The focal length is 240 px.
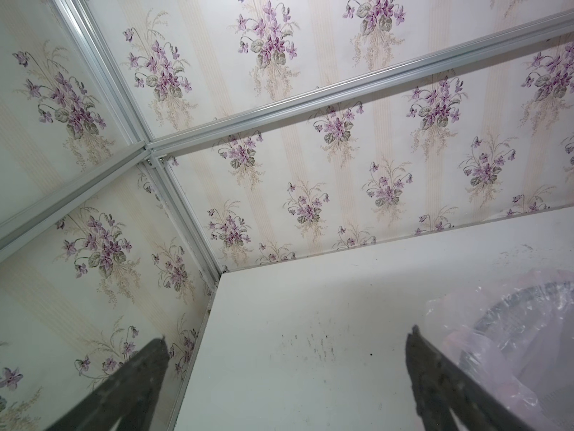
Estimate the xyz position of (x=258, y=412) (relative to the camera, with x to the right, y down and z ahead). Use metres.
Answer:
(-0.048, 0.313, 0.415)

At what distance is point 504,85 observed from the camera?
0.502m

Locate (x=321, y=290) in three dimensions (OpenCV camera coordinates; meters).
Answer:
(0.083, 0.168, 0.581)

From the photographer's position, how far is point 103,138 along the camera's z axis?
45.1cm

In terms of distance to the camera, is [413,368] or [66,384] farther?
[66,384]

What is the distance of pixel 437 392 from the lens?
0.078m

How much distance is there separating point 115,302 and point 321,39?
0.591m

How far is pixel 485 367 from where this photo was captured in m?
0.154

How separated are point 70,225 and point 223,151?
30.7 centimetres

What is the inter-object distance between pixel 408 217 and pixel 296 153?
34.3cm

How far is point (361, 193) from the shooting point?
2.032 ft

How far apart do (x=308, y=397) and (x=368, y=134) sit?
507 millimetres

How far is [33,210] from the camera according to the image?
1.005ft

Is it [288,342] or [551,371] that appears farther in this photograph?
[288,342]

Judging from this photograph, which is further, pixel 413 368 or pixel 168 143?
pixel 168 143

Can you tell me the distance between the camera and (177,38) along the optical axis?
458 millimetres

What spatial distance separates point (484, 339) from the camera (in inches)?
6.54

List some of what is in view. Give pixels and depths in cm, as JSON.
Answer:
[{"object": "white tabletop", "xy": [319, 347], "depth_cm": 47.5}]
